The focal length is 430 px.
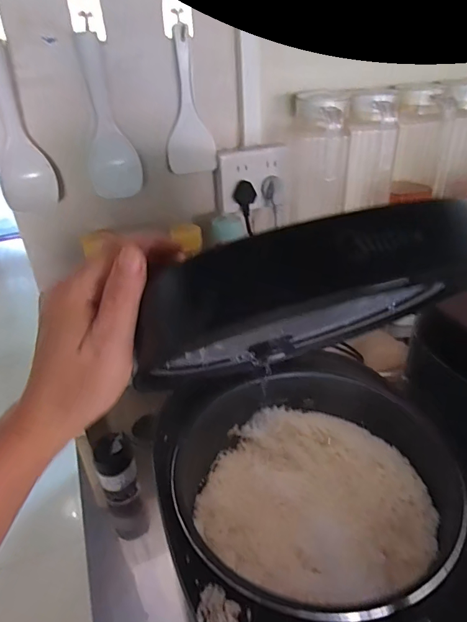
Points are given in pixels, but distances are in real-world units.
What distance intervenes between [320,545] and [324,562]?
0.065ft

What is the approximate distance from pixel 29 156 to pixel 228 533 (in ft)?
1.611

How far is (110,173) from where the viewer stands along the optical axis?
565 millimetres

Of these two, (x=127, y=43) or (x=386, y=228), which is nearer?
(x=386, y=228)

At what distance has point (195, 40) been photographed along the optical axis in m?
0.550

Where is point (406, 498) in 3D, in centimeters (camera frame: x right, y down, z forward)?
(15.4, 16.8, 38.4)

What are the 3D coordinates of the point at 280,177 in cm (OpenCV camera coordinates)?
(7.2, -20.4, 65.9)

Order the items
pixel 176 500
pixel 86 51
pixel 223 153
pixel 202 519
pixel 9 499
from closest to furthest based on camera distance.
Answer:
pixel 9 499 → pixel 176 500 → pixel 202 519 → pixel 86 51 → pixel 223 153

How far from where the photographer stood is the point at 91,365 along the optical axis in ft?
0.745

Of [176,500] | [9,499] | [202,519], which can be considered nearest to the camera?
[9,499]

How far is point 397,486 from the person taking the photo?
39.4 cm

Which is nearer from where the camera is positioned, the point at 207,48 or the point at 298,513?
the point at 298,513

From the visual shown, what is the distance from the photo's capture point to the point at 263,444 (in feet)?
1.514

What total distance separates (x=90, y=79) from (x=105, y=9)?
7.9 centimetres

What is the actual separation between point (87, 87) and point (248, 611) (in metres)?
0.566

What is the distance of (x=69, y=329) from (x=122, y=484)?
1.248ft

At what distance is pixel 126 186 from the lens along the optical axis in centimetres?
57.7

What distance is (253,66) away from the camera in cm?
58.1

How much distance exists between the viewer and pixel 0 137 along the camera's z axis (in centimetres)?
52.5

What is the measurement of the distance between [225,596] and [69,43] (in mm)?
589

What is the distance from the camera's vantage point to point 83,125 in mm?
557

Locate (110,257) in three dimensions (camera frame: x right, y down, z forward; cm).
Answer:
(-6.6, -2.9, 23.2)
